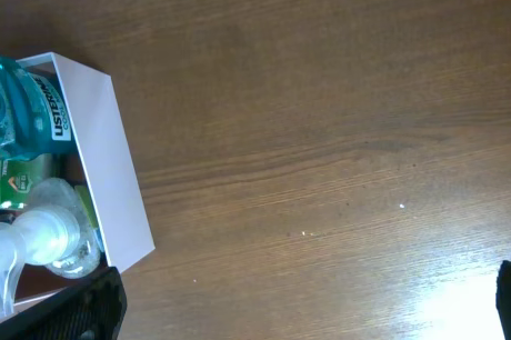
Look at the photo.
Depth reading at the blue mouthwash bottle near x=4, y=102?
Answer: 9.6 inches.
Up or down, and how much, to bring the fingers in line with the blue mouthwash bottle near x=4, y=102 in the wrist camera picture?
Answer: Up: 0.1 inches.
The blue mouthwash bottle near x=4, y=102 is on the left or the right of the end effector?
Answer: Left.
